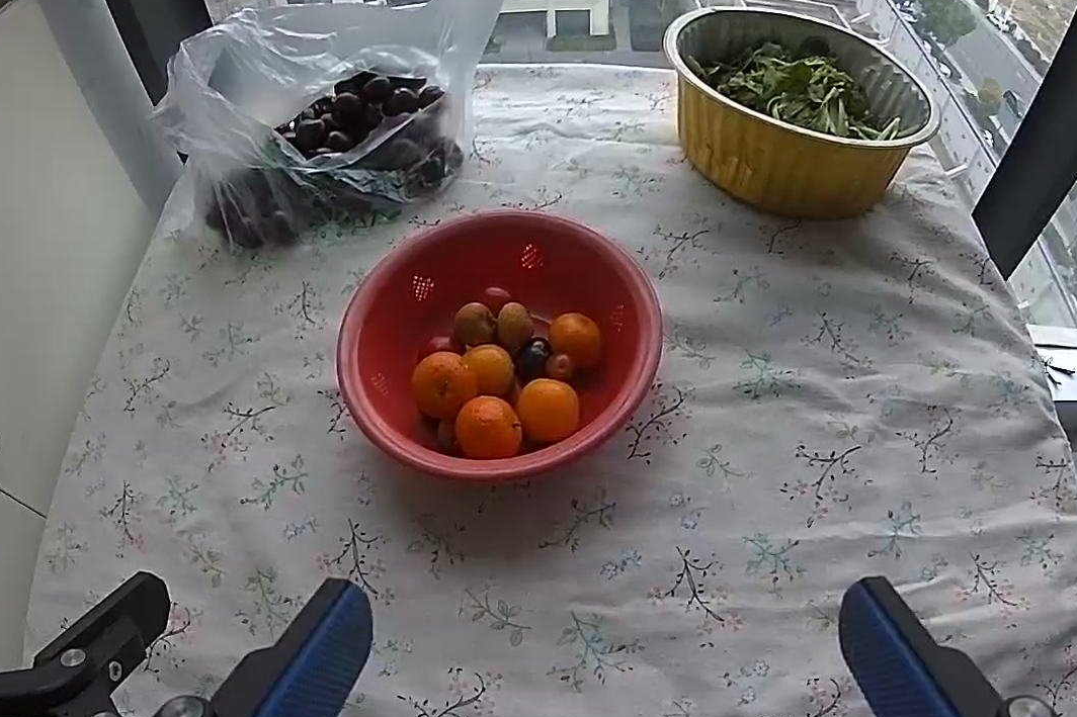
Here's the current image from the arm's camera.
Q1. Edge to edge, how wide is the red bowl in centimeters? A rough figure will do.
A1. roughly 19 cm

Q2. Let me know the depth of the red bowl. (Unit: centimeters) A rough figure will do.
A2. roughly 42 cm

